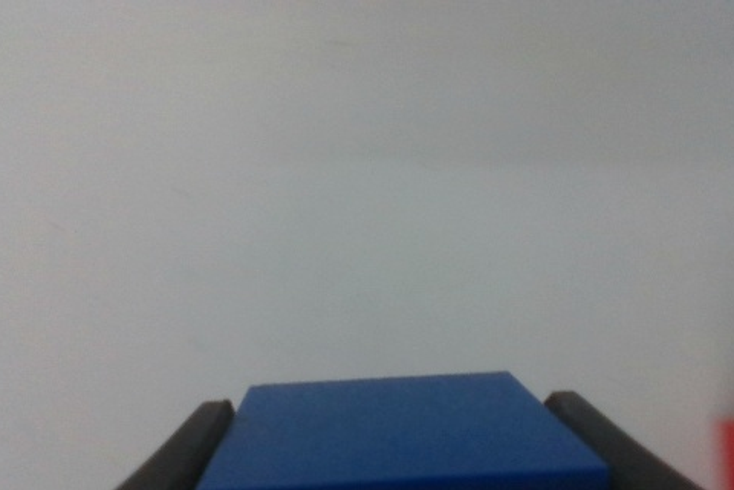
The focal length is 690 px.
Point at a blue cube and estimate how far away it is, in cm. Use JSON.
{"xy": [425, 464], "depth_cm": 10.1}
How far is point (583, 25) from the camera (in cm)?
35.4
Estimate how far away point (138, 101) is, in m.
0.319
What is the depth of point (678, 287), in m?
0.328
